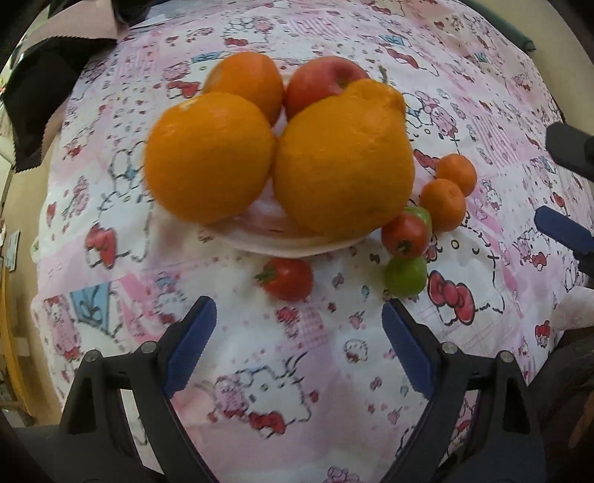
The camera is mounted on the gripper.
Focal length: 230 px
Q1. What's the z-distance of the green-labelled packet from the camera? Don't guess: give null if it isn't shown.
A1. null

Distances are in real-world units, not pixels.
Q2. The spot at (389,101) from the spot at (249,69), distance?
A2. They're about 10.7 cm apart.

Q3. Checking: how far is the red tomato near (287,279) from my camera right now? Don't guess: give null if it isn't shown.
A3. Close to 13.0 cm.

